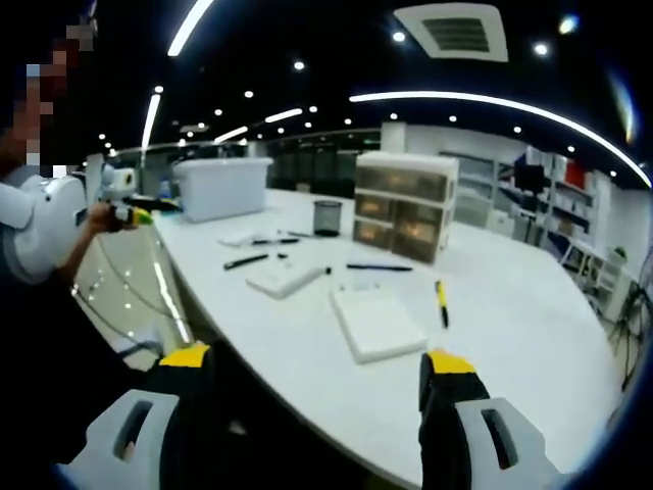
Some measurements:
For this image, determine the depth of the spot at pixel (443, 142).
Roughly 4.13 metres
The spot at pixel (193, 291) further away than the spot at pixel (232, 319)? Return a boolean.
True
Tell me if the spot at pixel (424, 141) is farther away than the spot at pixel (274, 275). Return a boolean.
True
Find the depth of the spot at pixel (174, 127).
Roughly 4.40 metres
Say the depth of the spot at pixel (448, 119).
Roughly 3.69 metres
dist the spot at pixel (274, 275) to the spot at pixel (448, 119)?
Roughly 5.51 metres
